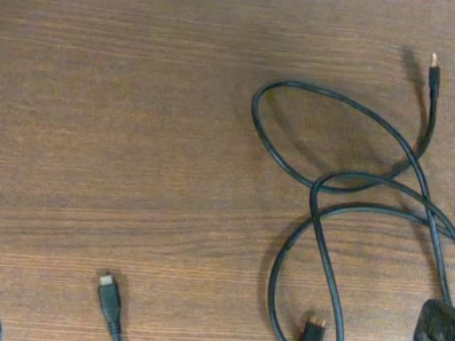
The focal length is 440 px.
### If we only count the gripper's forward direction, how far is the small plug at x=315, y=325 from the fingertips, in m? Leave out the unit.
0.186

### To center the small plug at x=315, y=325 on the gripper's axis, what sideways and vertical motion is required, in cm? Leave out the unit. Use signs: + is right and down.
(8.0, 19.7)

